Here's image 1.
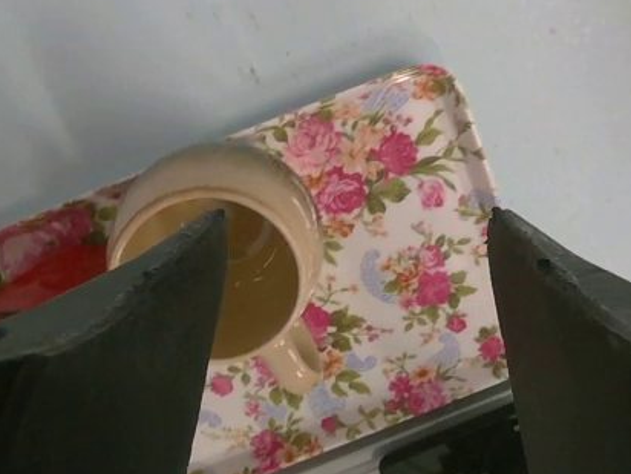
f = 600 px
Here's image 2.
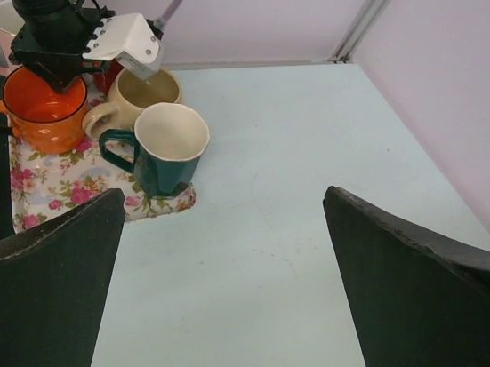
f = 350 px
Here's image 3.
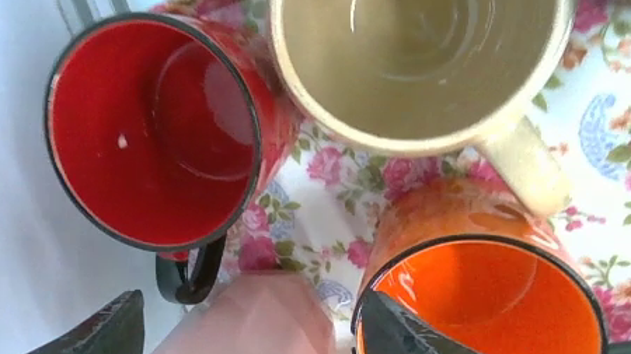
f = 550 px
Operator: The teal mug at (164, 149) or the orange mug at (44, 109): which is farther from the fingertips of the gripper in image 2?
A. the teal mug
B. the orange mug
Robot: B
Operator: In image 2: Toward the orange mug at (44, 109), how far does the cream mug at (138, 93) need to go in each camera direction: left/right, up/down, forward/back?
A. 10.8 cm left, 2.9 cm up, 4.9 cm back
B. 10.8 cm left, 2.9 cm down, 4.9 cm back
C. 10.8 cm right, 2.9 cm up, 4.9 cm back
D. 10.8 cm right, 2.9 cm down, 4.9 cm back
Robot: B
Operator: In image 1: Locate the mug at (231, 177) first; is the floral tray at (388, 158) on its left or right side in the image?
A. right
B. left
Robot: A
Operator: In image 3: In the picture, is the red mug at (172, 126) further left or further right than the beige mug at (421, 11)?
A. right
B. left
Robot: B
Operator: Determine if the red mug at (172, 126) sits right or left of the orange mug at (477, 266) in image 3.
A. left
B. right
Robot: A
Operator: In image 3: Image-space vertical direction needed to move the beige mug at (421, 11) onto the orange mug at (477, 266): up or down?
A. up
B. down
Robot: B
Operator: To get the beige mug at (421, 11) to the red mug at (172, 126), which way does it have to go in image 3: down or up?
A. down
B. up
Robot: A
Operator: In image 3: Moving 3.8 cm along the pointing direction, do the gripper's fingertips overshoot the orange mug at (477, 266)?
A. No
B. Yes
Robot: A
